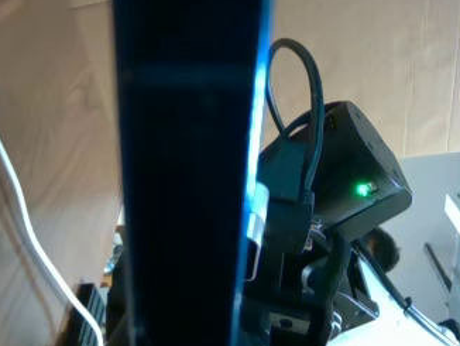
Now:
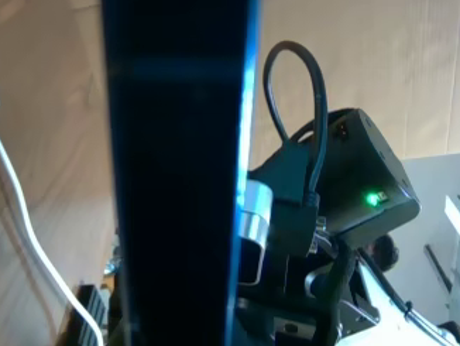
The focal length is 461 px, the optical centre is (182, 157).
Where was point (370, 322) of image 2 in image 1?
[369, 316]
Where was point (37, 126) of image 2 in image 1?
[36, 124]
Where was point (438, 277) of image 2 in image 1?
[437, 275]
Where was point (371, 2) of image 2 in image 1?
[371, 0]
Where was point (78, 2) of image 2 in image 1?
[77, 0]
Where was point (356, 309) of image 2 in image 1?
[355, 303]
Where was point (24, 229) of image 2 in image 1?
[24, 228]
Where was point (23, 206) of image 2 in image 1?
[22, 205]
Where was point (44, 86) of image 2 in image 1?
[43, 85]
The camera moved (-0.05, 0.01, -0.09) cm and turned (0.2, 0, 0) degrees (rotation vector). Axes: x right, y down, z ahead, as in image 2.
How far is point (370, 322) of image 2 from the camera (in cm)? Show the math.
In image 1: (369, 316)
Lens distortion: small
Without the rotation = (369, 316) rotated by (-0.2, 0, 0) degrees = (369, 318)
Disparity in y = 318 − 322 = -4 px, too small to triangulate
Estimated depth ≈ 29.7 cm
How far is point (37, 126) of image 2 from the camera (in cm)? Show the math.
In image 1: (36, 124)
Lens distortion: small
Without the rotation = (36, 124) rotated by (-0.2, 0, 0) degrees = (36, 126)
Disparity in x = 36 − 37 = -1 px, too small to triangulate
Estimated depth ≈ 64.2 cm
